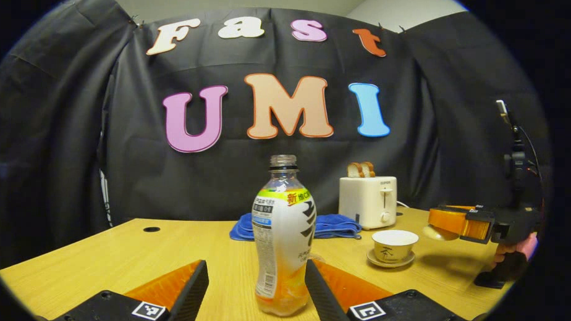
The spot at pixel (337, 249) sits 38.9 cm from the camera.
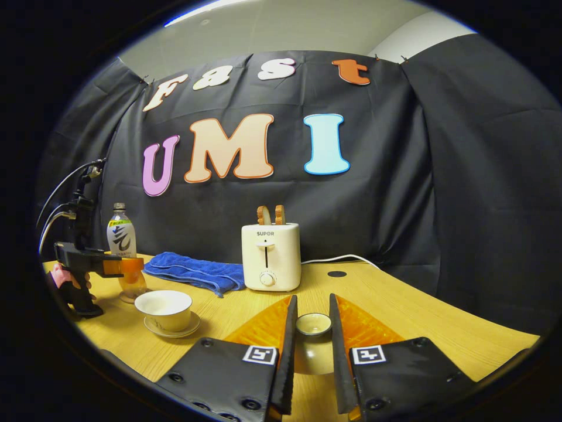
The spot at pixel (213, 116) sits 74.8 cm from the camera.
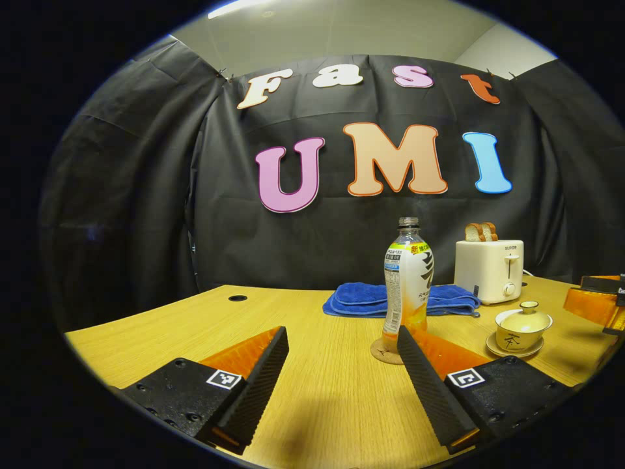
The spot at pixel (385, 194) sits 66.7 cm from the camera.
